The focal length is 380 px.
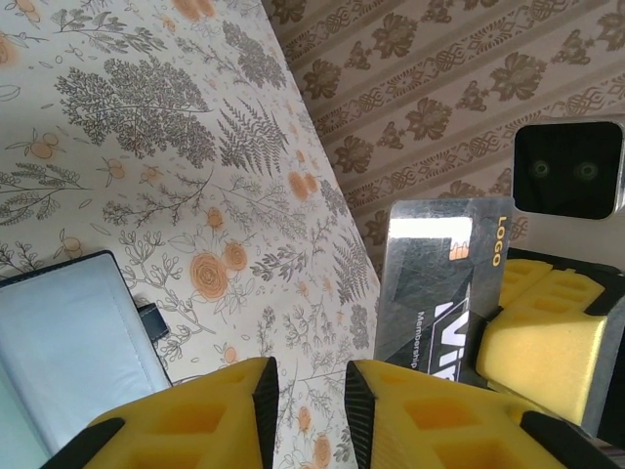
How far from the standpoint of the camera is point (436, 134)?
0.599 m

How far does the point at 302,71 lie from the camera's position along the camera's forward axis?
66.8 cm

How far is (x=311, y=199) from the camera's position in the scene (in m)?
0.512

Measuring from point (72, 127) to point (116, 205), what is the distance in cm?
5.8

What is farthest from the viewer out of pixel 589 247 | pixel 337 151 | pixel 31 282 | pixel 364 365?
pixel 337 151

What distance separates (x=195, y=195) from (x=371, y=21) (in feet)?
1.483

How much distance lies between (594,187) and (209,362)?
25.9 cm

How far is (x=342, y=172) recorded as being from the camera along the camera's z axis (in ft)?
2.231

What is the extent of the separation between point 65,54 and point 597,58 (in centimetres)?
60.2

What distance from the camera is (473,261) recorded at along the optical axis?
0.337 feet

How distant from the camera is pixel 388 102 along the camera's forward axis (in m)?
0.619

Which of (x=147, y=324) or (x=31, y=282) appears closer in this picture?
(x=31, y=282)

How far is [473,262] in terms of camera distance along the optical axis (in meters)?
0.103

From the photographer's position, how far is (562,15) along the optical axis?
500mm

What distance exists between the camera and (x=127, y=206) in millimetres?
266

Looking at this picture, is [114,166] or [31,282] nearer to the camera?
[31,282]

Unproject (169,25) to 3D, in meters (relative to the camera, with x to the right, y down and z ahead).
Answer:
(-0.146, -0.208, 0.375)

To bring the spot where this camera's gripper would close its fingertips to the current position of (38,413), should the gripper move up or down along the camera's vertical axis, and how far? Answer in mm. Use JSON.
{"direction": "down", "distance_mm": 48}

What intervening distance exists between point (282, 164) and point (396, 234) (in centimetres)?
40.6

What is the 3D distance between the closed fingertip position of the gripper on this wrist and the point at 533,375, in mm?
66

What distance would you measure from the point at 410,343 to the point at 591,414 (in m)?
0.077

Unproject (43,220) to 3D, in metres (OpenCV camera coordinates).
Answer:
(-0.156, -0.008, 0.215)

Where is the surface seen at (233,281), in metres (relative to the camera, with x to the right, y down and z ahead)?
(-0.072, 0.041, 0.334)

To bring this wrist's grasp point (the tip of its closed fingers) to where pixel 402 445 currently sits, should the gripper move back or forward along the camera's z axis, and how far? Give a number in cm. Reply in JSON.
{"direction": "back", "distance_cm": 3.5}

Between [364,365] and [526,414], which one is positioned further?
[364,365]

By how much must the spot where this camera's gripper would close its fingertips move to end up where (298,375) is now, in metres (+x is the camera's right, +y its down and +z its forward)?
(-0.019, 0.101, 0.272)

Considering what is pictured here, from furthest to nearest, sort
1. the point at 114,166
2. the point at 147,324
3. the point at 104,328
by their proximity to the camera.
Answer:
1. the point at 114,166
2. the point at 147,324
3. the point at 104,328
